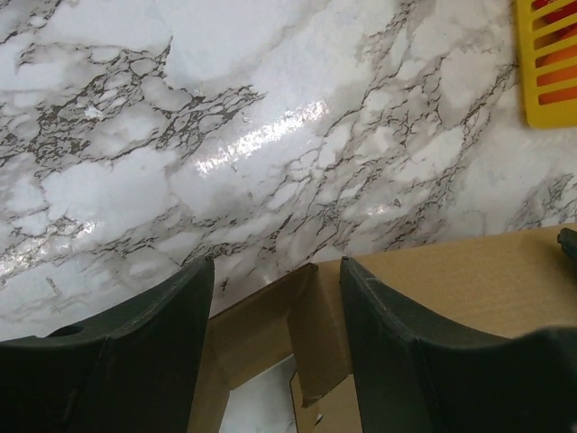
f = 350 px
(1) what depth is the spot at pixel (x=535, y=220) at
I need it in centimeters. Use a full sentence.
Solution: The depth of the spot at pixel (x=535, y=220) is 31cm.
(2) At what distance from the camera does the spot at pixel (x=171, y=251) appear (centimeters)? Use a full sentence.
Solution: The camera is separated from the spot at pixel (x=171, y=251) by 19cm.
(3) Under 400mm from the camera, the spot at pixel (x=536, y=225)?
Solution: Yes
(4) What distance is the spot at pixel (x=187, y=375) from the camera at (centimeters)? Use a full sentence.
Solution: The spot at pixel (x=187, y=375) appears at a camera distance of 11cm.
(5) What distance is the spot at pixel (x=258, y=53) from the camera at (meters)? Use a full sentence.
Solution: Relative to the camera, the spot at pixel (x=258, y=53) sits at a depth of 0.21m.
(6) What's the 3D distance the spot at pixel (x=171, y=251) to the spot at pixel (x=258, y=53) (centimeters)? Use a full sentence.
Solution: The segment joining the spot at pixel (x=171, y=251) and the spot at pixel (x=258, y=53) has a length of 13cm.
